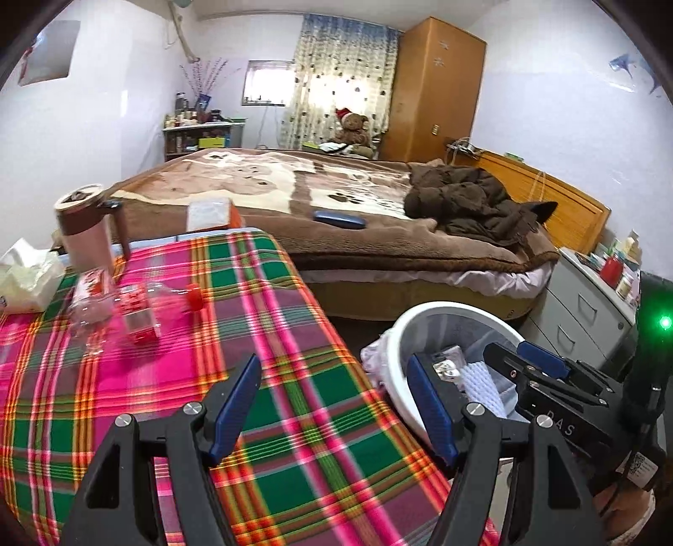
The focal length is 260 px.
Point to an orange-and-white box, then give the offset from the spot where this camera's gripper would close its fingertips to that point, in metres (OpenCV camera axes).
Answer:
[215, 213], offset (-0.218, -0.180, 0.304)

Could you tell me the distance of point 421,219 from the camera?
82.6 centimetres

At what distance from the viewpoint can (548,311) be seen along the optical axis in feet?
2.260

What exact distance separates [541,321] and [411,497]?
908 millimetres

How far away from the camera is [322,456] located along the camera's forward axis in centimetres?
17.0

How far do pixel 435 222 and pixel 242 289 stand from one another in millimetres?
713

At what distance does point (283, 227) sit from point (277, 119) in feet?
7.317

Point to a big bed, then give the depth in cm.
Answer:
[336,201], 86.6 cm

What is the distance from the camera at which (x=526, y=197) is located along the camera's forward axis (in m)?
1.092

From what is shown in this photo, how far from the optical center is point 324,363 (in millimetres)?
243

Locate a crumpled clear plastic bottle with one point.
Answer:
(113, 310)

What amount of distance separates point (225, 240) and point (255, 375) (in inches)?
13.15

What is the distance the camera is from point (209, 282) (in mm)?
315

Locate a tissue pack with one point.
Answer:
(25, 277)

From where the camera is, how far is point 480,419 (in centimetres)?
6.7

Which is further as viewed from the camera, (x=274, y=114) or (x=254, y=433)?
(x=274, y=114)

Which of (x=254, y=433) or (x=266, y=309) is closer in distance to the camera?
(x=254, y=433)

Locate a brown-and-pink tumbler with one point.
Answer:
(85, 227)

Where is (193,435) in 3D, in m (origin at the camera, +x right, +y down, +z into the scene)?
(-0.042, 0.044, 0.062)

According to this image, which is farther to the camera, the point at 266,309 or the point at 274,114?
the point at 274,114

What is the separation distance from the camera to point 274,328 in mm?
270

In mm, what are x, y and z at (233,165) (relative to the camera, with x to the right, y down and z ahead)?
(-504, -639, 1134)
